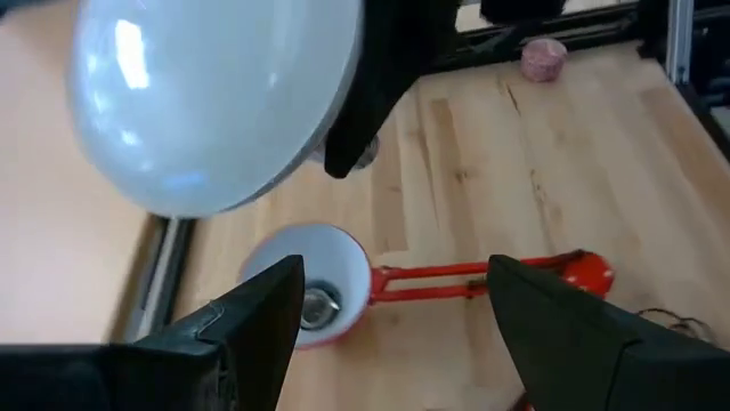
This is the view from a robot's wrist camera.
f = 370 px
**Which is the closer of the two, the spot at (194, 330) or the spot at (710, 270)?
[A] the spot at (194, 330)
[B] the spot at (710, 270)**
A

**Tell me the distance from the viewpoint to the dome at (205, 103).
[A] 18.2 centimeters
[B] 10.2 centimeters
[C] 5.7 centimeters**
B

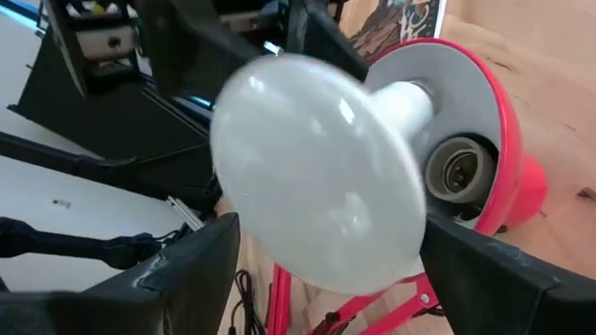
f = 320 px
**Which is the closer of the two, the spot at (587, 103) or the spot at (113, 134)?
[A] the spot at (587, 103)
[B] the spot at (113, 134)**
A

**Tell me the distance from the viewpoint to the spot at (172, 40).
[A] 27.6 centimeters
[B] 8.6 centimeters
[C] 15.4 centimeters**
C

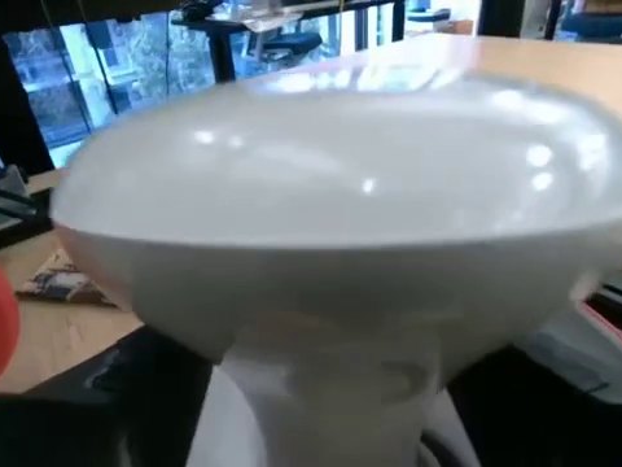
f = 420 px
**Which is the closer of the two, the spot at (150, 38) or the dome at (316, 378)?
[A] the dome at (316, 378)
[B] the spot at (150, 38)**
A

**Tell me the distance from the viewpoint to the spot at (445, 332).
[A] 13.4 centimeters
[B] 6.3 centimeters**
B

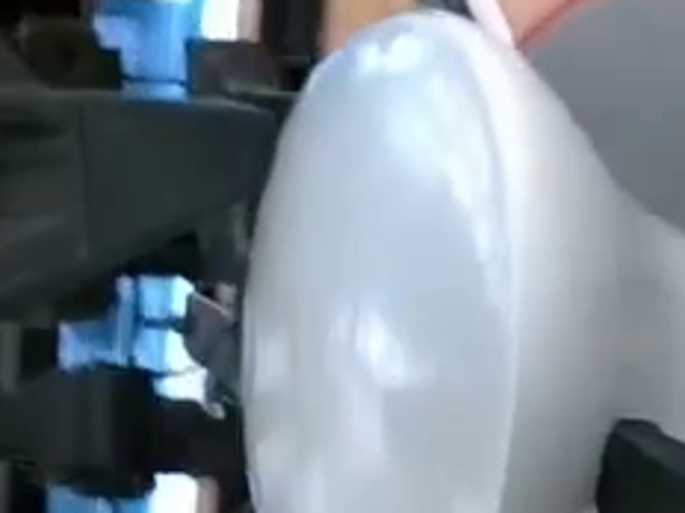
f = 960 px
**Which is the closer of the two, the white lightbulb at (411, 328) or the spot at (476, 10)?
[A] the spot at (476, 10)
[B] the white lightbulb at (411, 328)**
B

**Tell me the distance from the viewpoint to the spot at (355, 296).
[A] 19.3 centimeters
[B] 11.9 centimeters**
B

